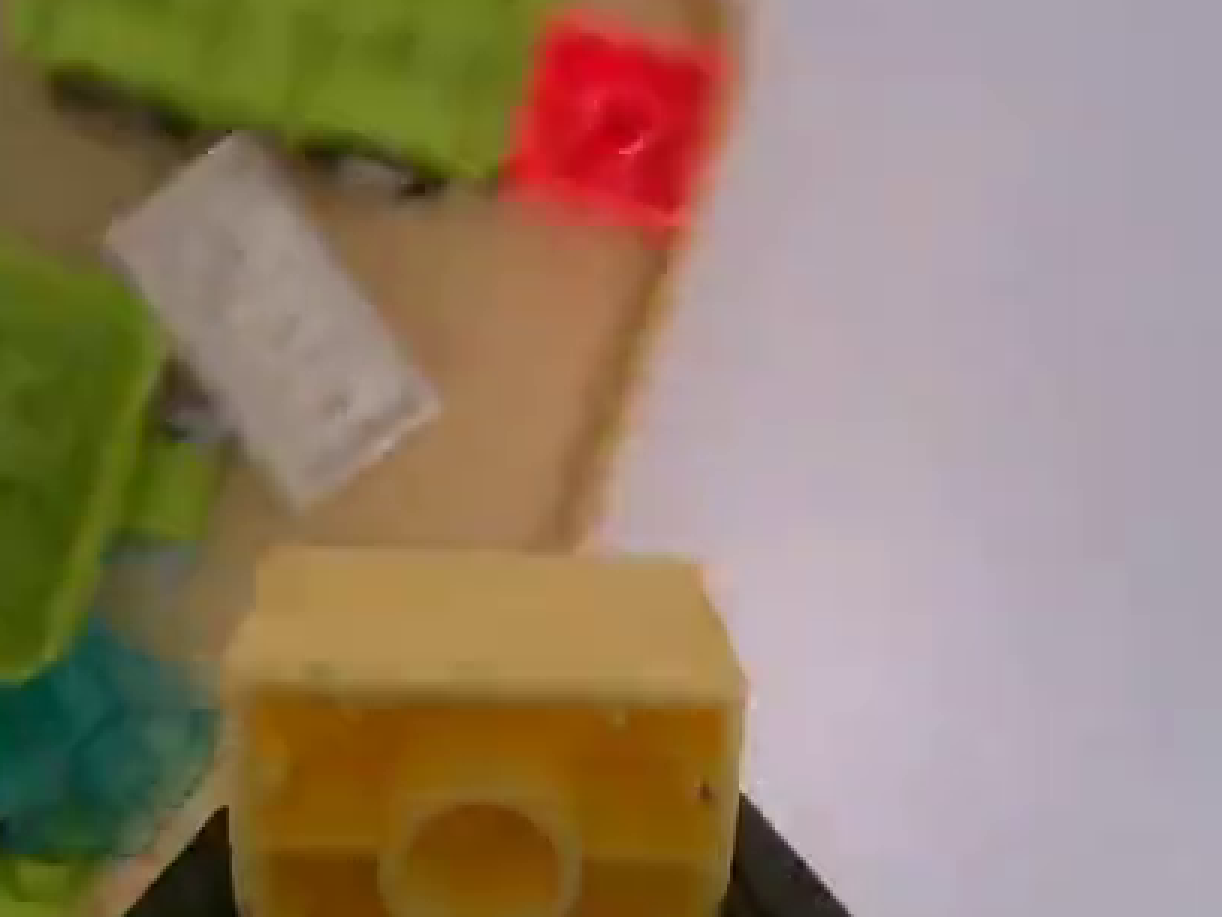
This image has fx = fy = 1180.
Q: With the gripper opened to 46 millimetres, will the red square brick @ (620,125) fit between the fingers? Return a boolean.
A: True
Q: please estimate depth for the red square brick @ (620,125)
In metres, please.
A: 0.210 metres
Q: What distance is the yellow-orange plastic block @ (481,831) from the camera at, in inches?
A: 2.9 inches
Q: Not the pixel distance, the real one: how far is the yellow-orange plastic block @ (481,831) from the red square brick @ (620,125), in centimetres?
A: 15.9 centimetres
